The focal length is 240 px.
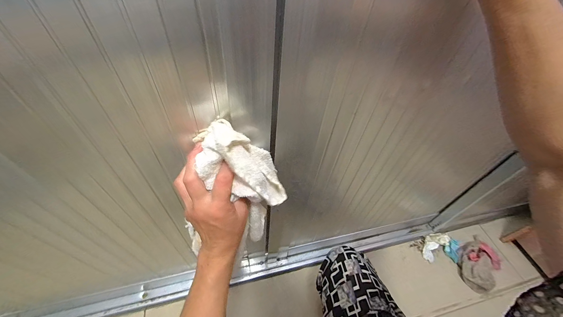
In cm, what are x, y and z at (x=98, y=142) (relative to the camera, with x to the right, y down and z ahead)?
(-21.3, -1.9, 27.8)

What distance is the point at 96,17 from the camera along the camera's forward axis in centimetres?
18.8

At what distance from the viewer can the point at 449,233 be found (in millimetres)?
972

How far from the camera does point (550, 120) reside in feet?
0.69

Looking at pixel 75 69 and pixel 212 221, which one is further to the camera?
pixel 212 221

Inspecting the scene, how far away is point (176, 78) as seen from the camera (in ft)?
0.79

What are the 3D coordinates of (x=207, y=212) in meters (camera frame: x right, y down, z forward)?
(-0.088, 0.065, 0.284)

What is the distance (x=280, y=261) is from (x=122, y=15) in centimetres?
74.9

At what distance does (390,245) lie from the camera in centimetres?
86.4

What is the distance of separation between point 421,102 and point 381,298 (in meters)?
0.41

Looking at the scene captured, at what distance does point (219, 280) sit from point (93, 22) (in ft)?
0.95

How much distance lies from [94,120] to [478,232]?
48.92 inches

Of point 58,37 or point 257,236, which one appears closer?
point 58,37

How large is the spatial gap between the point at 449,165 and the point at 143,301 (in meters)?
1.11

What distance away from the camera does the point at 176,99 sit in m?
0.26

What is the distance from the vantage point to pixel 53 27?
185 mm

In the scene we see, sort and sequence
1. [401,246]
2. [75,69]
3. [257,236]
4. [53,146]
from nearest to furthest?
[75,69], [53,146], [257,236], [401,246]

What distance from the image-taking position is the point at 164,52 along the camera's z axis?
22.0 cm

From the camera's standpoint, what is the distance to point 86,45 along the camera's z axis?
0.20 m

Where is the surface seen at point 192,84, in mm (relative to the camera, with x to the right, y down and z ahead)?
(-93, -78, 249)

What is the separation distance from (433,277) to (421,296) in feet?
0.26

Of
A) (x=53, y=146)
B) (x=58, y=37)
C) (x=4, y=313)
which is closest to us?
(x=58, y=37)

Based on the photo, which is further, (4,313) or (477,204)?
(477,204)
